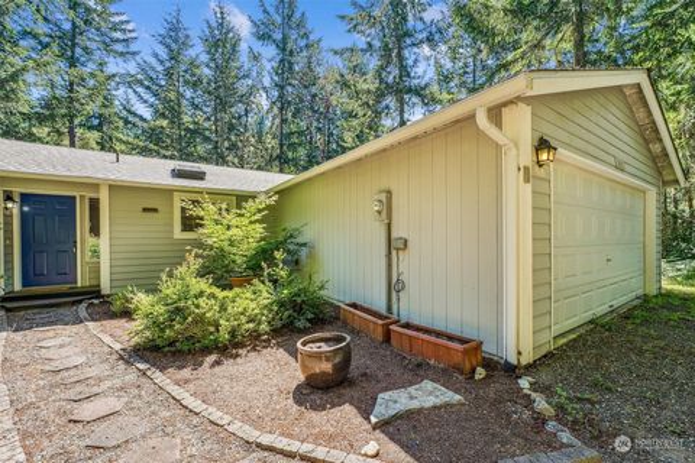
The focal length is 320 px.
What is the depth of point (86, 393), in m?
2.848
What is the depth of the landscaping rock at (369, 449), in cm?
199.5
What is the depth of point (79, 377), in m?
3.180
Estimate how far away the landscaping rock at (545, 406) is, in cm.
242.1
